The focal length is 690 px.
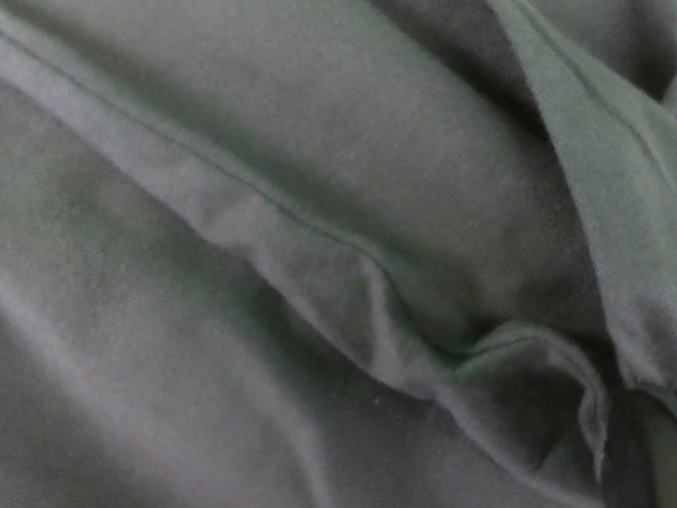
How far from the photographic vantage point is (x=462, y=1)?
136mm

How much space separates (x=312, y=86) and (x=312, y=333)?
4.9 centimetres

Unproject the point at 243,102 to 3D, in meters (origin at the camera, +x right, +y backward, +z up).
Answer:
(-0.019, -0.140, 0.030)

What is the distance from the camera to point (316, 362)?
141 millimetres

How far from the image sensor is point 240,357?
0.460ft

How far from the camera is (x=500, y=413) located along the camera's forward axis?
0.421 ft

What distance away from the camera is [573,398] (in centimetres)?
12.9

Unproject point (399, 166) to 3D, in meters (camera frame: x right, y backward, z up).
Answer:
(0.012, -0.137, 0.017)

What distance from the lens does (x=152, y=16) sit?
0.14m

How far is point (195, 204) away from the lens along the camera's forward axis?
0.14 m

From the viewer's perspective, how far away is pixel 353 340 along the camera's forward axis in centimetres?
13.5

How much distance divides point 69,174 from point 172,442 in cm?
5.7

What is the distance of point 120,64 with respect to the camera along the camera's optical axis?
0.14 meters

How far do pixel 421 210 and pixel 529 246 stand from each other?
2.2 cm

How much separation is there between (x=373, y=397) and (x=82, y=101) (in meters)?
0.08

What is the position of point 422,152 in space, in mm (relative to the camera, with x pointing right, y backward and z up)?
(17, -135, 20)
